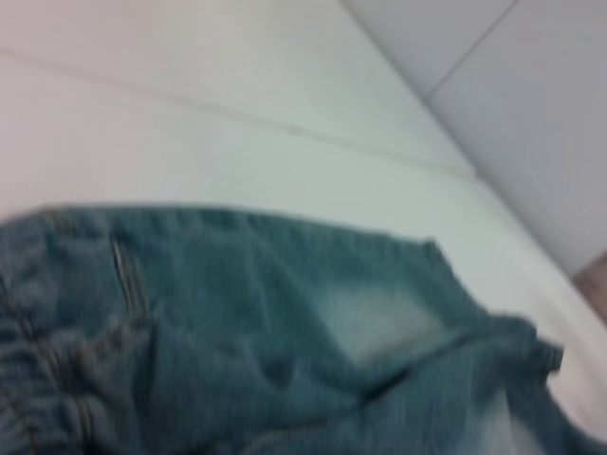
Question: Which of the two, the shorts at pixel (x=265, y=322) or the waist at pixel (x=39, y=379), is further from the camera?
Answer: the shorts

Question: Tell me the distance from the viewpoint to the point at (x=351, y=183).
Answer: 22.5 in

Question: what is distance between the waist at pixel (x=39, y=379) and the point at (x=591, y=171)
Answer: 32.4 in

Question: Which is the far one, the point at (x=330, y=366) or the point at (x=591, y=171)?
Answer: the point at (x=591, y=171)

